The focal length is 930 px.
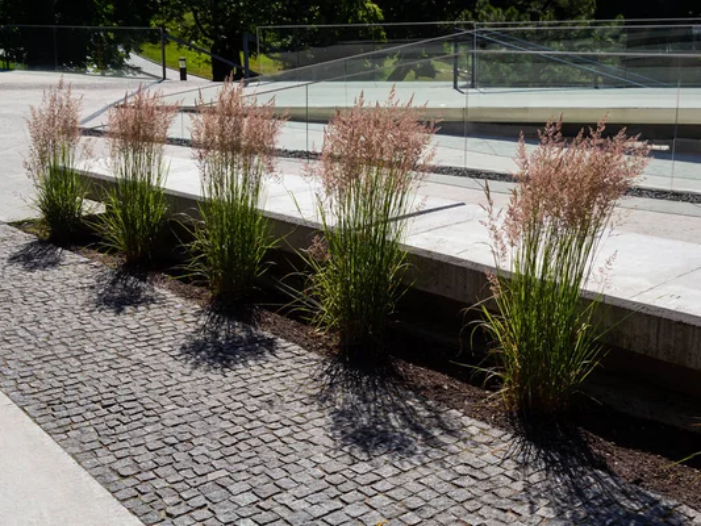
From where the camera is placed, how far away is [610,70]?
10326 millimetres

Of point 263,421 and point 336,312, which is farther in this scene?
point 336,312

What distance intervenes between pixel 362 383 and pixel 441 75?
6799mm

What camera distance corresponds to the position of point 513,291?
15.1 feet

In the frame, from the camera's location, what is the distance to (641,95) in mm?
9373

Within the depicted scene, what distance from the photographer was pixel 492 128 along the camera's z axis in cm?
1018

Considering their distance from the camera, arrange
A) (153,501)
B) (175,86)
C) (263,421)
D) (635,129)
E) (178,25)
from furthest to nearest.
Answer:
(178,25) > (175,86) > (635,129) > (263,421) > (153,501)

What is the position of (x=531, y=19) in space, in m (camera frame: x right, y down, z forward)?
(4.16, -5.60, 21.42)

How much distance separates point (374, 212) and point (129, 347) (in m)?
1.71

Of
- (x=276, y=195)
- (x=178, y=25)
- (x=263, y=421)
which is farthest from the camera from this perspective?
(x=178, y=25)

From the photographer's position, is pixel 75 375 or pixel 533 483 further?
pixel 75 375

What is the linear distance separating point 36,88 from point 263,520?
719 inches

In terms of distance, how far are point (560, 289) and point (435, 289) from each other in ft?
3.90

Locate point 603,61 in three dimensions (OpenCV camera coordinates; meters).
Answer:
(2.78, -2.22, 10.28)

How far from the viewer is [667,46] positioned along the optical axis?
12.3m

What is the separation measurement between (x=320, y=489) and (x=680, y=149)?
20.0 ft

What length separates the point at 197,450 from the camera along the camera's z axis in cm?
429

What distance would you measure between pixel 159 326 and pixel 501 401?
2.42 metres

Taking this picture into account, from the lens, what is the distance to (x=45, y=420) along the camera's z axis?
182 inches

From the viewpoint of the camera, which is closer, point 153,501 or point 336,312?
point 153,501

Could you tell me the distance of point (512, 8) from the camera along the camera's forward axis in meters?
21.1

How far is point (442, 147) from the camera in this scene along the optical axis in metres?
10.5

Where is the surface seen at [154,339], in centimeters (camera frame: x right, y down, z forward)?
(-122, 48, 582)
